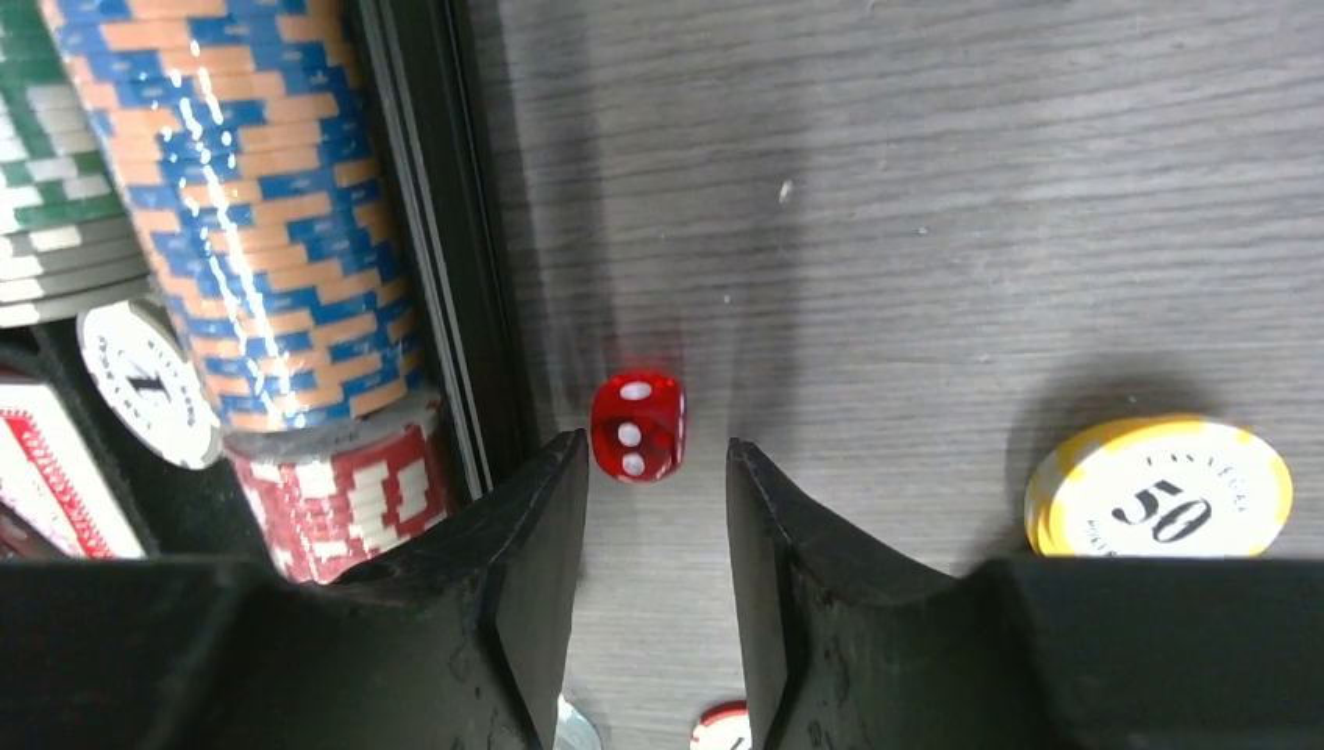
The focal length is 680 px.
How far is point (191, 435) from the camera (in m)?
0.139
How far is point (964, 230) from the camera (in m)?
0.125
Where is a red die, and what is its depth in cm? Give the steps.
Pixel: (636, 417)
Opposite edges: (637, 371), (637, 480)
Apparent size = 480 - 371 = 109 px
Physical size: about 2.3 cm
Depth = focal length * physical size / apparent size = 680 * 2.3 / 109 = 14.3 cm
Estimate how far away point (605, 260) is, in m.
0.139
